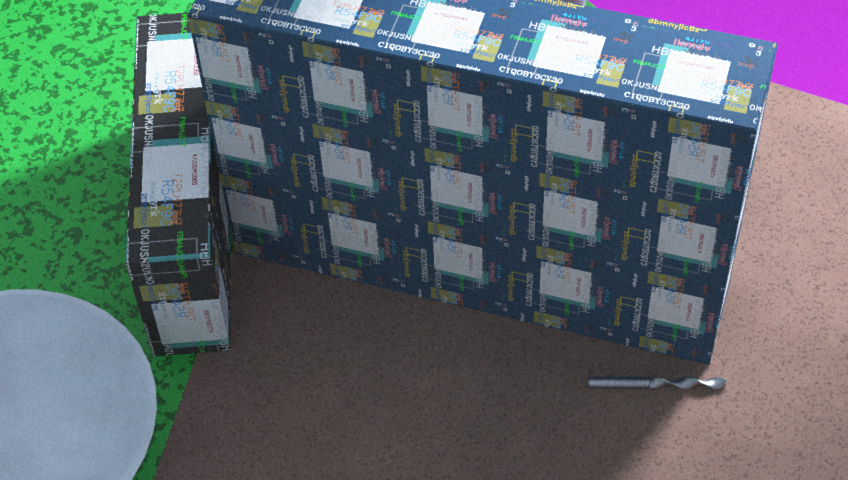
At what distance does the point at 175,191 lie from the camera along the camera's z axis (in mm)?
845

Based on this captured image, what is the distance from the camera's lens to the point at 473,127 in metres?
0.780

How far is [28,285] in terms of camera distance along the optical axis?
3.015ft

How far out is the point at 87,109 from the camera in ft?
3.275

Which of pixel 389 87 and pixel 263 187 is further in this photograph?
pixel 263 187

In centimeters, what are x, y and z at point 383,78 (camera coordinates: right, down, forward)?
(-1.9, -7.6, 77.2)

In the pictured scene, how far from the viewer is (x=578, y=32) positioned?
30.02 inches

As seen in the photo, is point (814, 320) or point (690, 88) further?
point (814, 320)

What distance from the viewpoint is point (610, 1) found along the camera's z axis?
2.105 meters

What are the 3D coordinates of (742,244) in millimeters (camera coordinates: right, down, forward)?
(179, 3, 922)

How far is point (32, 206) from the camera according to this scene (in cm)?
95.3

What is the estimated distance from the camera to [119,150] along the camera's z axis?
977 millimetres

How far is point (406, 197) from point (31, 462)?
23.6cm

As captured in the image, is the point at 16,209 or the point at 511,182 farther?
the point at 16,209

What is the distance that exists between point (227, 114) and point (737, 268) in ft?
0.971

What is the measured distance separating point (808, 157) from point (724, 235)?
0.196 metres

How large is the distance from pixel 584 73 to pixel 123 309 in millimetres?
309
